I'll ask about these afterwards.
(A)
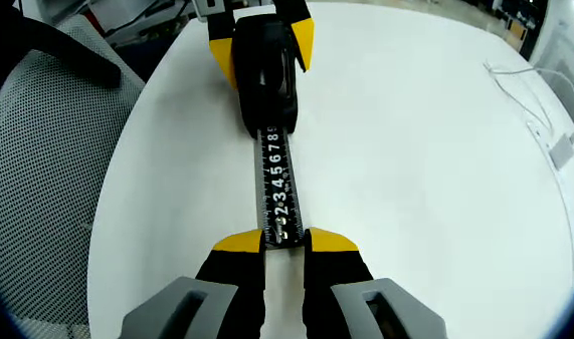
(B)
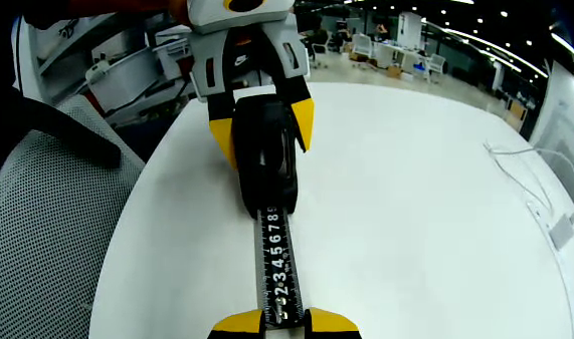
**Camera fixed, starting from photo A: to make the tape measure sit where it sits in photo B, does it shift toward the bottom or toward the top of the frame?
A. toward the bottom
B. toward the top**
A. toward the bottom

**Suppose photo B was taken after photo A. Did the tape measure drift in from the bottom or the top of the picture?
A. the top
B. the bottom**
A. the top

